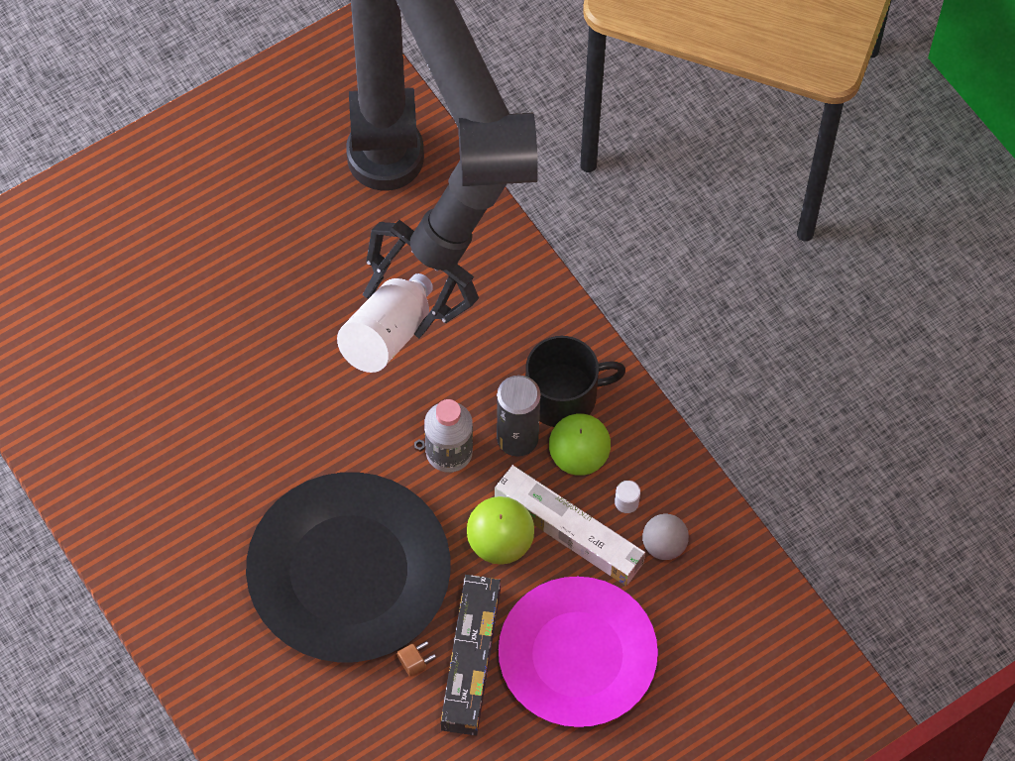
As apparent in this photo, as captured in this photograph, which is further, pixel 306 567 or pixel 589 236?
pixel 589 236

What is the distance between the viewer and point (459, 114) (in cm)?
301.2

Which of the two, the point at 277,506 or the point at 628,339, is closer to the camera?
the point at 277,506

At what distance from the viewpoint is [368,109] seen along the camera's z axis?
343.5cm

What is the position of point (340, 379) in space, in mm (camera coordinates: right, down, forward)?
(-213, -2, 3450)

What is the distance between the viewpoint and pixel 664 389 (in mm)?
4341

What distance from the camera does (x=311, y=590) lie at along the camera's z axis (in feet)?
10.893

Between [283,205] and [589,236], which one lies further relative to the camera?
[589,236]

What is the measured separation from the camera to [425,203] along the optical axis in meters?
3.562

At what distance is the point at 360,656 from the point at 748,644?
47.4cm

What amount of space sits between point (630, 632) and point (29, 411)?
815mm

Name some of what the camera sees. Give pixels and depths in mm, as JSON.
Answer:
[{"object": "bottle", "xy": [385, 323], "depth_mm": 3174}, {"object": "can", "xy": [517, 415], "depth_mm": 3290}]

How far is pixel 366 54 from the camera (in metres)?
3.322

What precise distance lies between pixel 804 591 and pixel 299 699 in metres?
0.633

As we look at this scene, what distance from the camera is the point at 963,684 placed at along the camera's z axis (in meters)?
4.129

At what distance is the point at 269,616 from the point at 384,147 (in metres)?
0.636

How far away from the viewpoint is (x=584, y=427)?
3346mm

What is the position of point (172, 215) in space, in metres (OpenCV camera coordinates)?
(-0.440, -0.217, 3.552)
